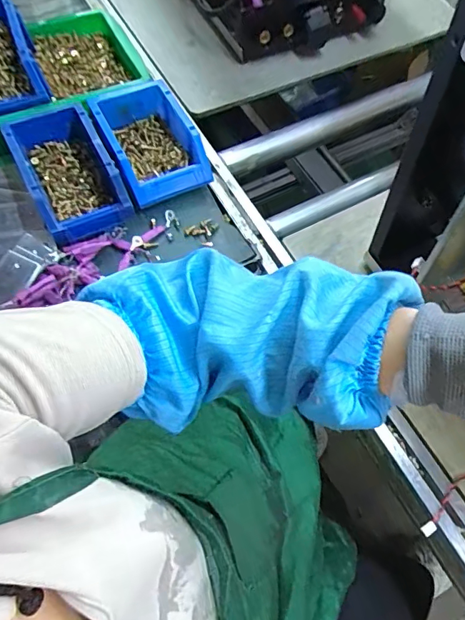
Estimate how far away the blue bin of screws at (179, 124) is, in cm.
62.3
